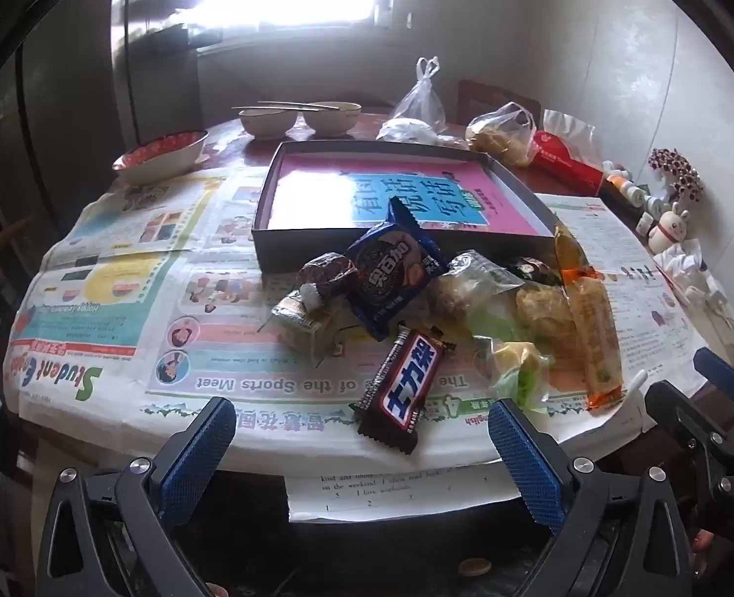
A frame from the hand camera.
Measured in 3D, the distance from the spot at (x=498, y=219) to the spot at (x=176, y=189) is 417 mm.
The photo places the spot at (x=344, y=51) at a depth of 1015 mm.
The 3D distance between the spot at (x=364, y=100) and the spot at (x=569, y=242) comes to 1330 mm.
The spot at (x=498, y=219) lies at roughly 315 mm from the camera.
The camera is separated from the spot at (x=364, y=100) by 1191 mm.
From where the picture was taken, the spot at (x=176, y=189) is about 340 mm away.
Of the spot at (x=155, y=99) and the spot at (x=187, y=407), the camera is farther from the spot at (x=155, y=99).
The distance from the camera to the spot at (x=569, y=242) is 201 mm.
